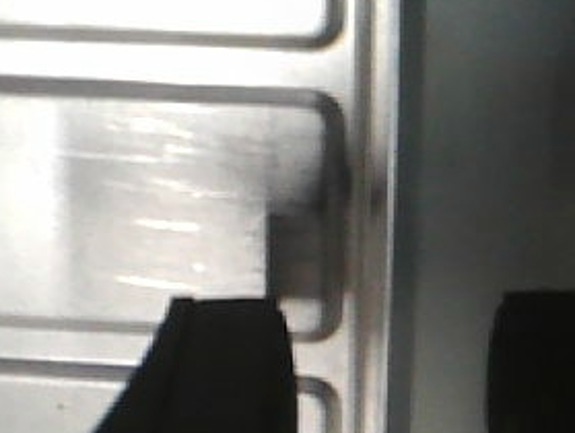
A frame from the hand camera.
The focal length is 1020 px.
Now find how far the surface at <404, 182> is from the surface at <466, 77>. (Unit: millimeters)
19 mm.
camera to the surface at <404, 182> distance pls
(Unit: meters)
0.158 m.
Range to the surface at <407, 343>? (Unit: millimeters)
168 mm.
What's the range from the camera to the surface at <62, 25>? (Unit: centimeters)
14.7 cm.
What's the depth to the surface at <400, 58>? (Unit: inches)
5.9 in.
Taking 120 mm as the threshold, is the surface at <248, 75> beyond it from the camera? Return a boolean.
True
